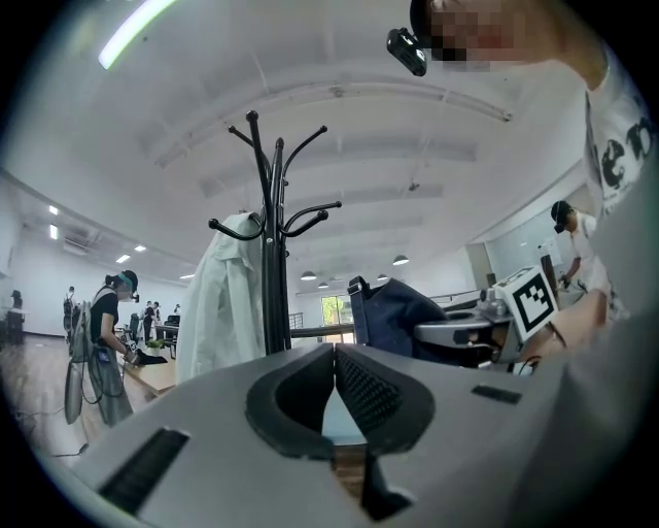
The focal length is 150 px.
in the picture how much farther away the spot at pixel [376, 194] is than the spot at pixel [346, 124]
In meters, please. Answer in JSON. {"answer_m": 1.5}
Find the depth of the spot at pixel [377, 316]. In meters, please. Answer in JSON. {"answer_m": 0.2}
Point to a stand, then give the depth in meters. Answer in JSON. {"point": [273, 258], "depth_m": 0.3}
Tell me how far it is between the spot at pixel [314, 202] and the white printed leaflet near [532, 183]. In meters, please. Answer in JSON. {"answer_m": null}
